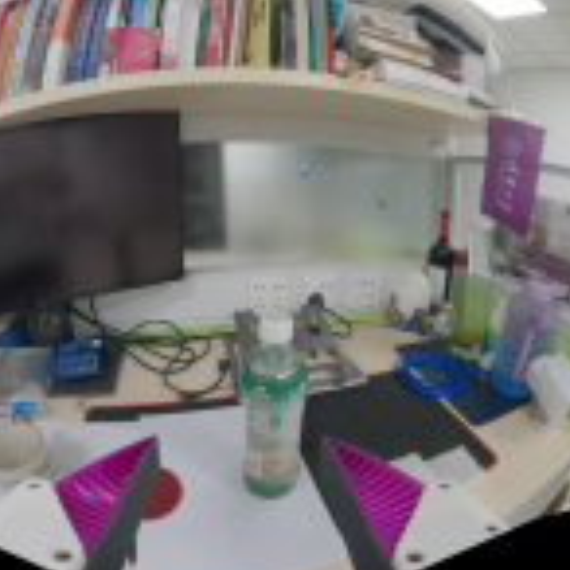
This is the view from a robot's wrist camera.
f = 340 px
depth at the spot at pixel (165, 103) = 0.47 m
the spot at pixel (44, 345) depth (from camera) = 0.56 m
closer to camera (the spot at pixel (208, 76) vs the spot at pixel (177, 271)) = the spot at pixel (208, 76)
the spot at pixel (419, 380) depth value = 0.57 m
camera depth of the spot at pixel (60, 423) = 0.41 m
the spot at pixel (103, 400) camera depth = 0.49 m
d(the spot at pixel (165, 103), the spot at pixel (419, 380)) = 0.64 m
